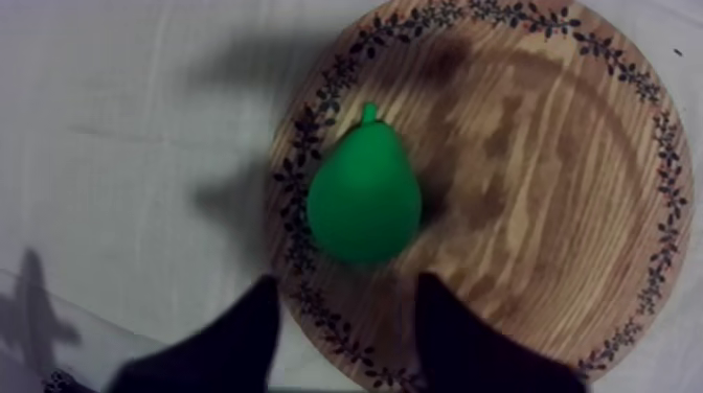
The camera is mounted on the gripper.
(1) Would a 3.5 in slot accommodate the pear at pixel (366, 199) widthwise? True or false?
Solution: True
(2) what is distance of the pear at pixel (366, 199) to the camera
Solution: I'd estimate 8.2 in.
